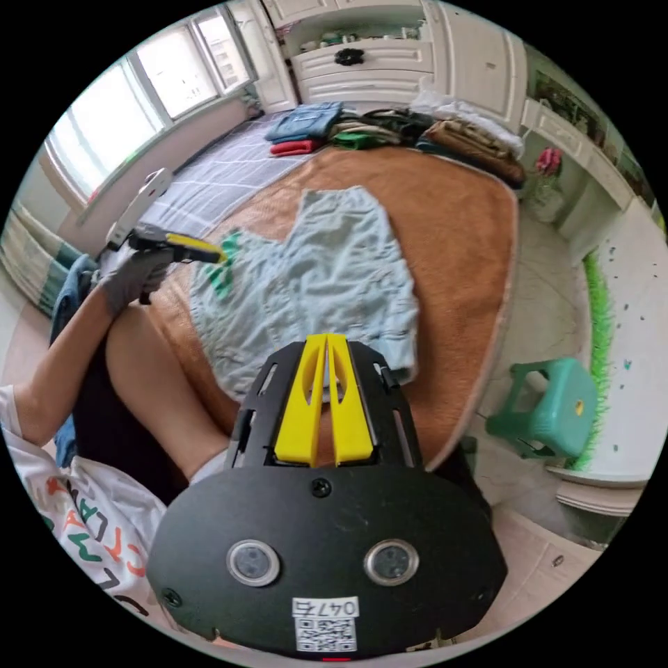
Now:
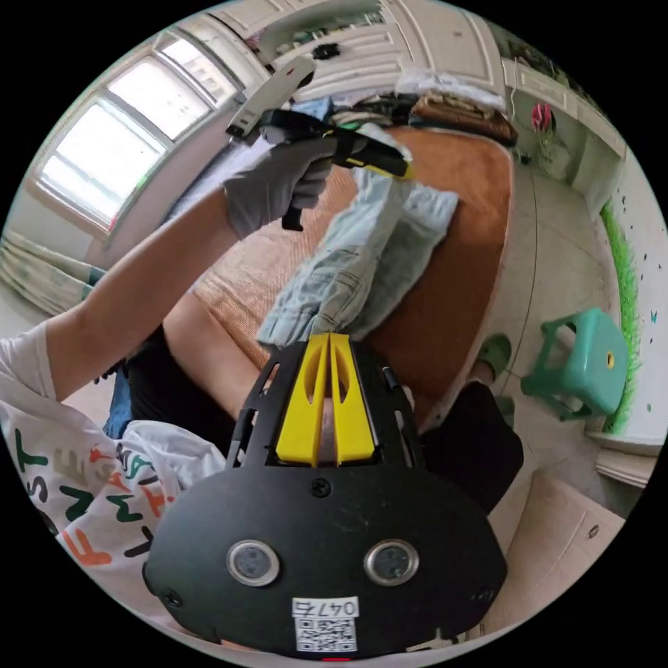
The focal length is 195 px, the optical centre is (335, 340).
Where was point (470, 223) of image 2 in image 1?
[472, 267]
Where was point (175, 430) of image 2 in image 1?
[119, 477]
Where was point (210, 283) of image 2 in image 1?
[165, 292]
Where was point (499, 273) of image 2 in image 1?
[496, 330]
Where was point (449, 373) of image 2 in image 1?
[434, 446]
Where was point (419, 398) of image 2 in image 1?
hidden
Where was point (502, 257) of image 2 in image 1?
[500, 312]
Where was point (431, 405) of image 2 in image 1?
hidden
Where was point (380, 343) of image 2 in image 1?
hidden
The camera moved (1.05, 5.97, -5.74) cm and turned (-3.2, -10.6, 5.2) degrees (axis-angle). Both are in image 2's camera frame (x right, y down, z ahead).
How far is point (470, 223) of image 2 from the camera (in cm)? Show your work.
In image 1: (472, 267)
Lens distortion: too large to triangulate
Depth ≈ 27.5 cm
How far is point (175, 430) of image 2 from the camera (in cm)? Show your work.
In image 1: (119, 477)
Lens distortion: too large to triangulate
Depth ≈ 24.4 cm
